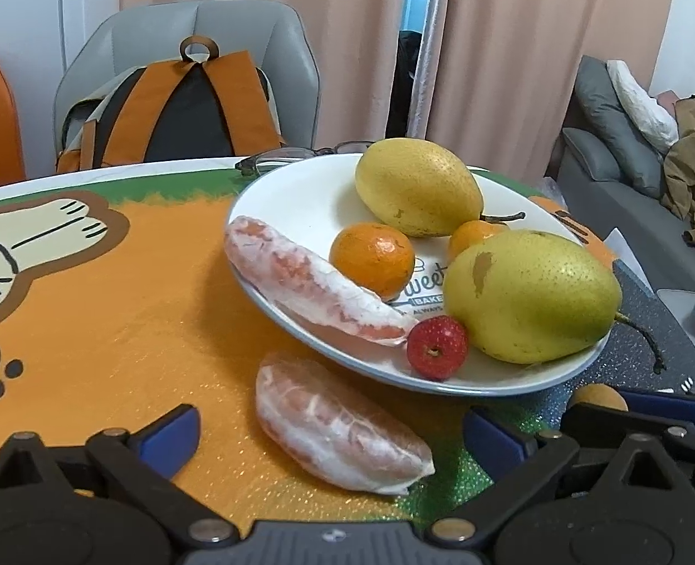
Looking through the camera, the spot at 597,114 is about 154.9 centimeters away.
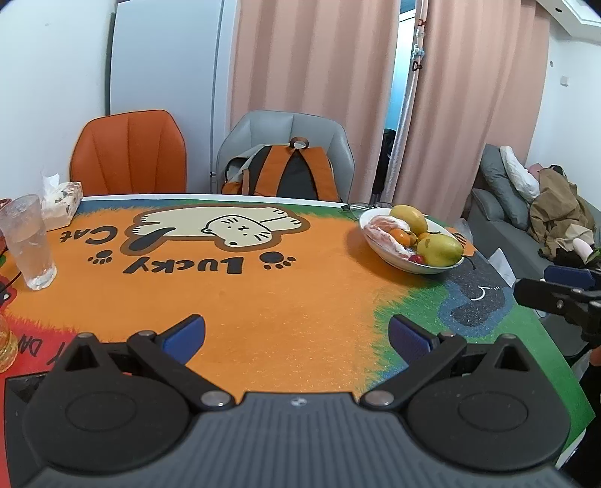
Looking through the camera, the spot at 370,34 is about 123.9 centimeters away.
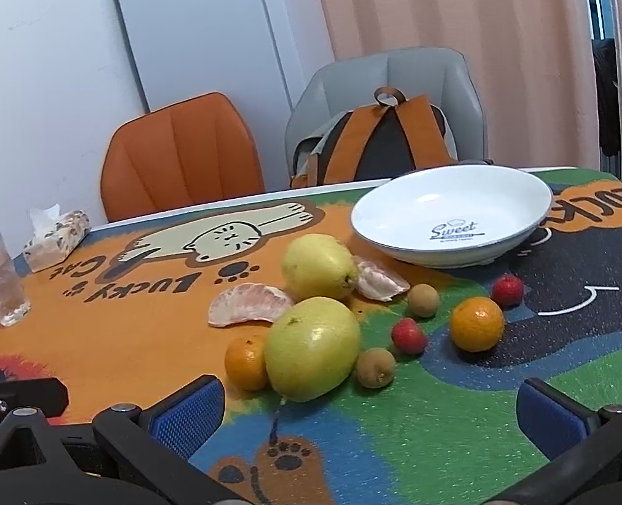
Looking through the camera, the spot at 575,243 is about 38.4 centimeters away.
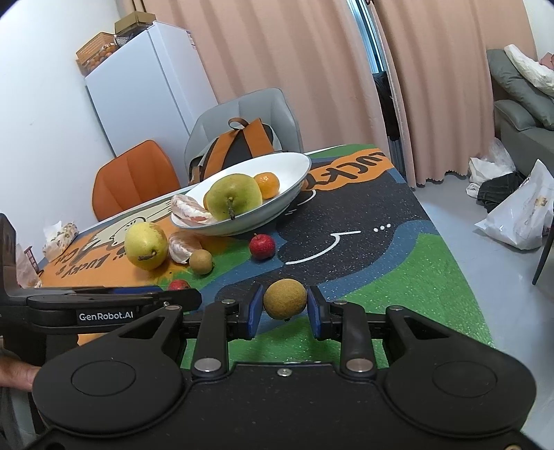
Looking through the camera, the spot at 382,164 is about 35.0 centimeters away.
